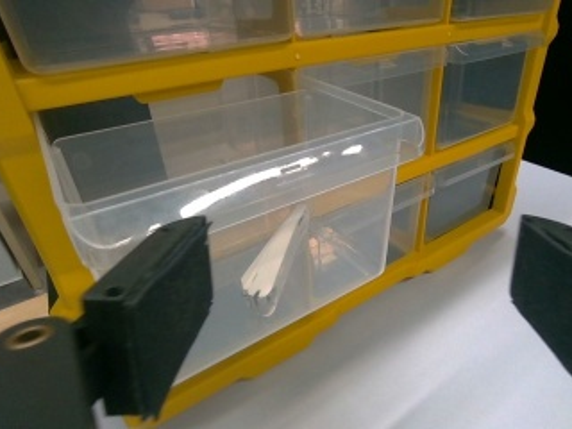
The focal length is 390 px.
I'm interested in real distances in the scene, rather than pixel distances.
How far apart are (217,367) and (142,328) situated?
8.33 inches

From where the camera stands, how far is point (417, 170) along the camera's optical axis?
11.63 inches

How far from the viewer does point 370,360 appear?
0.929 ft

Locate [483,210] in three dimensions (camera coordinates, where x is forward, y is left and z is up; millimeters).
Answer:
(393, -209, 5)

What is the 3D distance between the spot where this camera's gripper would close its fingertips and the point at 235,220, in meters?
0.035

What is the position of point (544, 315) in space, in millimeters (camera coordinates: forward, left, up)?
(79, -56, -22)

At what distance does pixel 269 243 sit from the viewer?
142 millimetres

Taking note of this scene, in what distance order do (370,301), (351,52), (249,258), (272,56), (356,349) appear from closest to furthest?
(249,258) < (272,56) < (351,52) < (356,349) < (370,301)

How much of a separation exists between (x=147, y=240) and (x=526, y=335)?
31.2cm

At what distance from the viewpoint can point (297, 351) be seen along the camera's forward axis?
29.3 centimetres

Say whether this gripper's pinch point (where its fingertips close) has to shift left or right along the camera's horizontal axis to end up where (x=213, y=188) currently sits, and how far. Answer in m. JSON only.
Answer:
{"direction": "left", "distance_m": 0.038}

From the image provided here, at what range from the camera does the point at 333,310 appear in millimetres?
299

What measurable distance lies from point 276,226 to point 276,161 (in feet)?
0.108

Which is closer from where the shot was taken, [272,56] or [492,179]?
[272,56]

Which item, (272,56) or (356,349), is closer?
(272,56)

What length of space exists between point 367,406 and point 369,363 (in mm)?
34

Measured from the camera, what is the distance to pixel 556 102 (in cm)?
82.0

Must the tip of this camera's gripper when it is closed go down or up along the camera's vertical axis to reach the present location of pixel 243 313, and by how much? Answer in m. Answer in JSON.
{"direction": "down", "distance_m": 0.031}

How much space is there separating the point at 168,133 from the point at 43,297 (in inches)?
12.15

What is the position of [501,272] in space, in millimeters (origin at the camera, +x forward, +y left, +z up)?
(350, -205, -55)

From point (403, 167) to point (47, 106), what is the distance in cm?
22.4

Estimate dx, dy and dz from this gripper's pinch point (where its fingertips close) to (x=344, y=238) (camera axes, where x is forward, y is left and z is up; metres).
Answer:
(0.050, -0.004, -0.003)

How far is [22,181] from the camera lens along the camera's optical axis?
16.1cm

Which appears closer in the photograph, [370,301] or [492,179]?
[370,301]

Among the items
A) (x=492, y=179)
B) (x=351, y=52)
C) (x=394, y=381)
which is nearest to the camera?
(x=351, y=52)

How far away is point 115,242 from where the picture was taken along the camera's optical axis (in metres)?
0.088

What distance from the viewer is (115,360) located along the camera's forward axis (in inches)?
2.67
